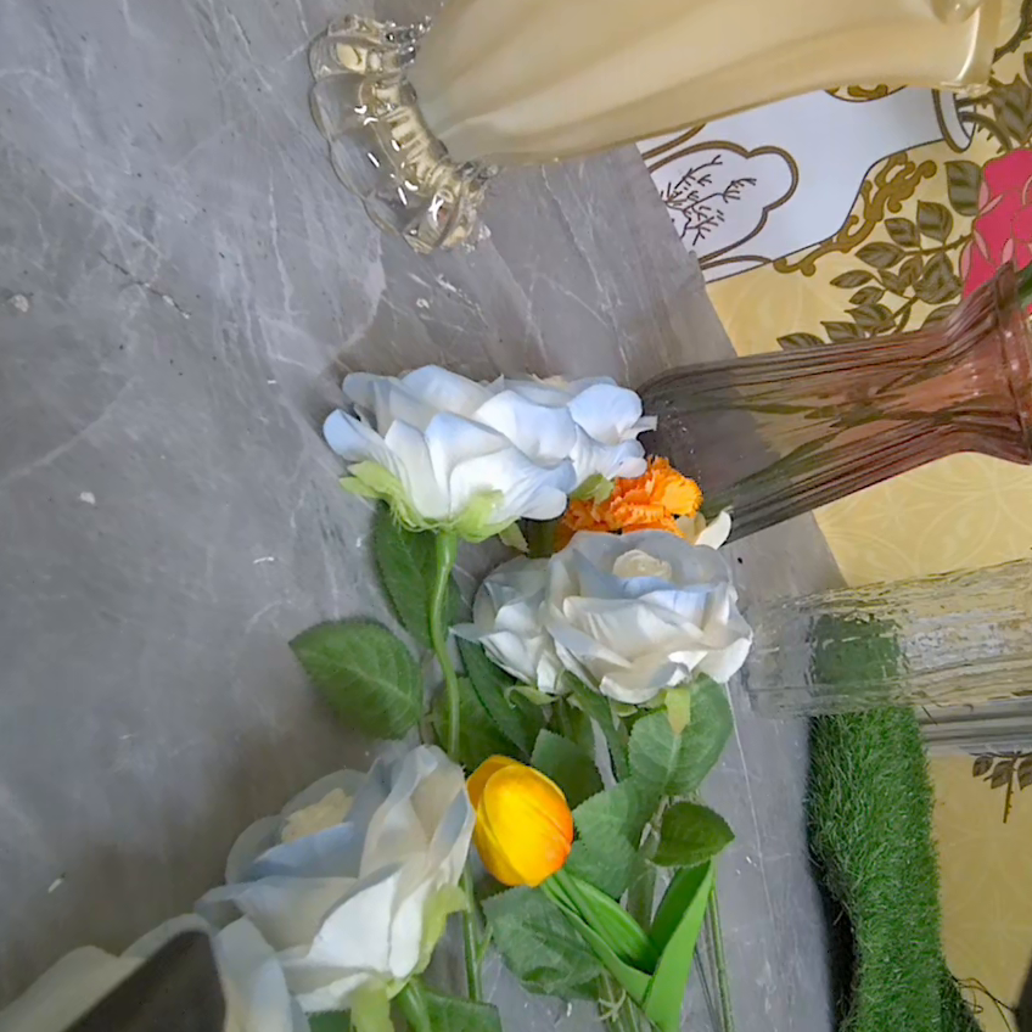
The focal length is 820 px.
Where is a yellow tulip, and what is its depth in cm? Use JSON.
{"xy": [523, 831], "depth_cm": 27.5}
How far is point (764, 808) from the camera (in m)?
0.550
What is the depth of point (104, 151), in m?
0.242
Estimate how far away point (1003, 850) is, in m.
0.887
